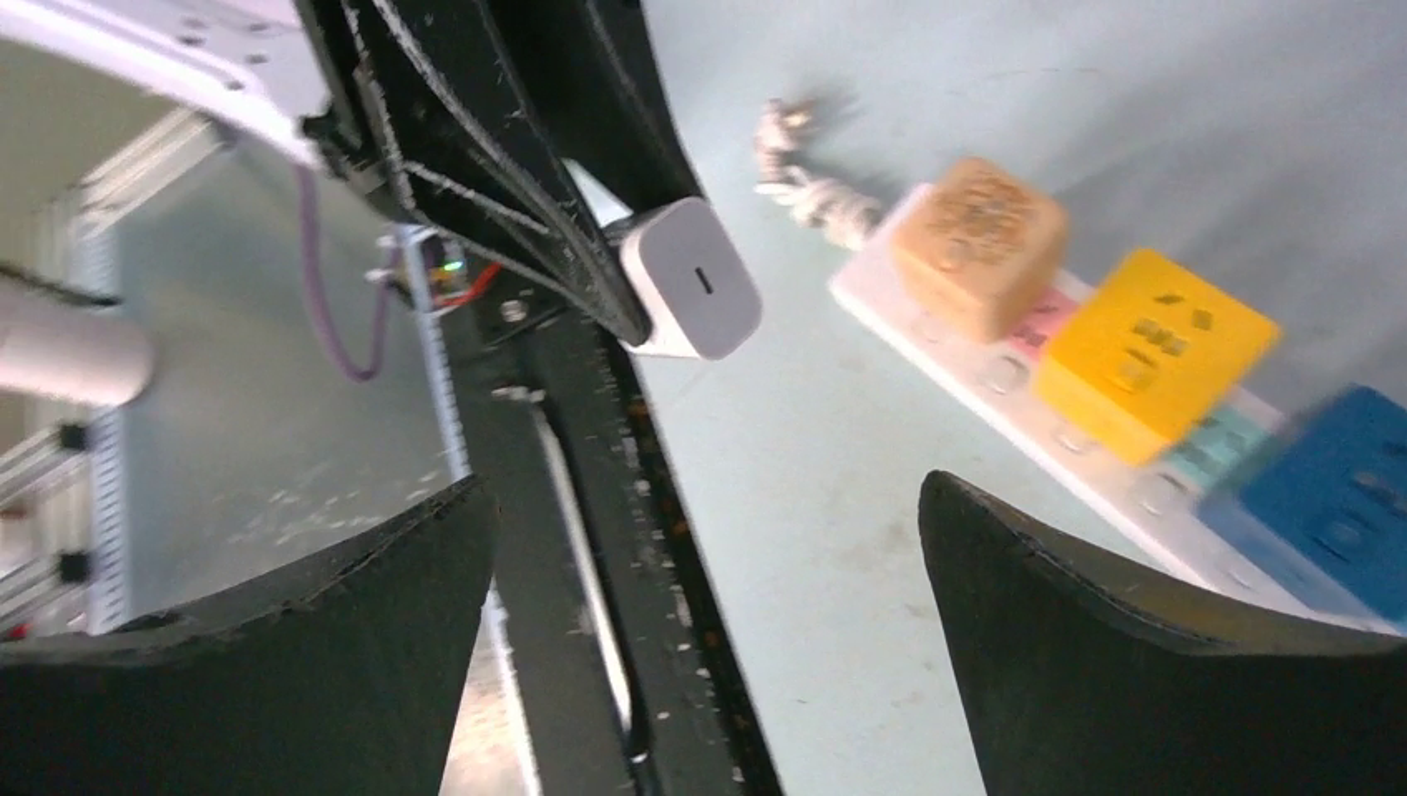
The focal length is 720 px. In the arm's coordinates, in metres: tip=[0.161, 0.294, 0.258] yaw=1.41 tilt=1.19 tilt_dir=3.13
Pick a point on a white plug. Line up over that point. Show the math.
White plug: pixel (691, 281)
Spot straight below the gripper: (890, 555)
Offset right in the image: about -0.013 m
Offset up in the image: about 0.059 m
Image right, in the arm's axes = (cos(yaw), sin(yaw)) = (cos(1.41), sin(1.41)) = (0.160, 0.987)
Image up, in the arm's axes = (-sin(yaw), cos(yaw)) = (-0.987, 0.160)
Move = offset right * image right + offset up * image up = -0.013 * (0.160, 0.987) + 0.059 * (-0.987, 0.160) = (-0.060, -0.003) m
Goal = tip + move = (0.161, 0.294) + (-0.060, -0.003) = (0.101, 0.291) m
Length of the move = sqrt((-0.060)^2 + (-0.003)^2) = 0.060 m
Lined up before the move (within 0.02 m)? 0.060 >= 0.02, so no
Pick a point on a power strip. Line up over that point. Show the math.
Power strip: pixel (1140, 498)
Spot straight below the gripper: (890, 555)
Offset right in the image: about 0.115 m
Offset up in the image: about 0.019 m
Image right, in the arm's axes = (cos(yaw), sin(yaw)) = (cos(1.41), sin(1.41)) = (0.160, 0.987)
Image up, in the arm's axes = (-sin(yaw), cos(yaw)) = (-0.987, 0.160)
Move = offset right * image right + offset up * image up = 0.115 * (0.160, 0.987) + 0.019 * (-0.987, 0.160) = (0.000, 0.117) m
Goal = tip + move = (0.161, 0.294) + (0.000, 0.117) = (0.161, 0.411) m
Length of the move = sqrt(0.000^2 + 0.117^2) = 0.117 m
Lined up before the move (within 0.02 m)? 0.117 >= 0.02, so no
